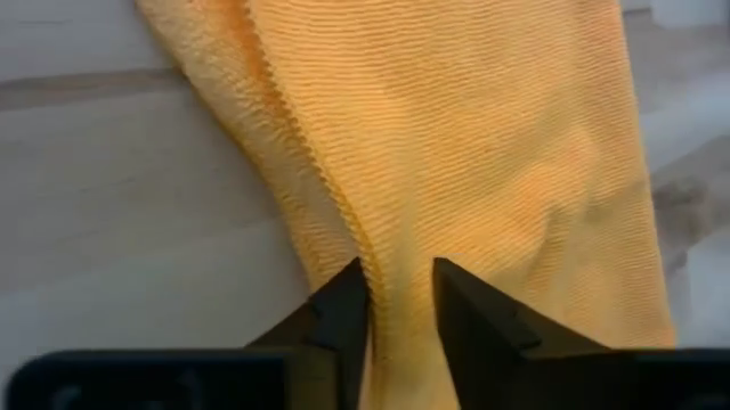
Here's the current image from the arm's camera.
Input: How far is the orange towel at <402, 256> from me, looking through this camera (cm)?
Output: 11.5
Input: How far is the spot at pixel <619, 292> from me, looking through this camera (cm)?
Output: 18.4
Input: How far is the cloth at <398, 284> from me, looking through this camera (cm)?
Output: 11.0
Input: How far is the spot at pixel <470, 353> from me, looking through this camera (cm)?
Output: 7.6
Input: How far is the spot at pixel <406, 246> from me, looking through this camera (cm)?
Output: 11.8
